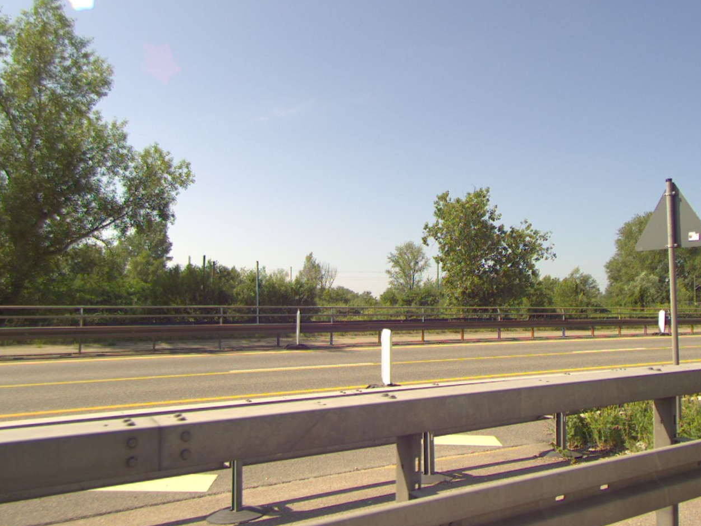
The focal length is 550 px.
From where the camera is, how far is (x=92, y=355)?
14468 mm

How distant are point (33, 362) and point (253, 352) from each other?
215 inches

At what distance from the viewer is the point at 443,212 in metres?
33.4

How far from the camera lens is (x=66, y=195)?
20127 millimetres

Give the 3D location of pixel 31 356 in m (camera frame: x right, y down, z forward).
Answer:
(-8.13, 2.30, 14.05)

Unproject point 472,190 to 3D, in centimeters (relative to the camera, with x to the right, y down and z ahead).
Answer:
(683, -390, 3113)

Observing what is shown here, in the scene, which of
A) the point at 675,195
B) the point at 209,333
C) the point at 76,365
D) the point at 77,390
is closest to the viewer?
the point at 675,195

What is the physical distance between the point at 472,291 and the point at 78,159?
70.5 feet

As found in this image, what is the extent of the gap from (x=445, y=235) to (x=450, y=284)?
2802mm

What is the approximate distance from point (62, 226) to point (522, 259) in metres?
24.7

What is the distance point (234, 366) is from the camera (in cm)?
1325

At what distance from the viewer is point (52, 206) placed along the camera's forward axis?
20.4m

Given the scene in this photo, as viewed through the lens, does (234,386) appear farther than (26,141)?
No

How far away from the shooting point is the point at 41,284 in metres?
20.1

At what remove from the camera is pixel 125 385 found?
10553mm

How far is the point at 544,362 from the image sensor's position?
1525 centimetres

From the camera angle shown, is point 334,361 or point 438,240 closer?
point 334,361

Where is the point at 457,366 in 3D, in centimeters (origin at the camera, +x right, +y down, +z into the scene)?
(277, 258, 1418)

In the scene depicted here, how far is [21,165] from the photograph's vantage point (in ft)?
63.6

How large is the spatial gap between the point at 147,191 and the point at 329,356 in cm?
1220

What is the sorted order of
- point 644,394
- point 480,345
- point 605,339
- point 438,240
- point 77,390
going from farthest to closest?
point 438,240, point 605,339, point 480,345, point 77,390, point 644,394

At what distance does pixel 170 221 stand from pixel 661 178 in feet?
63.7

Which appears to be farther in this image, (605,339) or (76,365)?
(605,339)
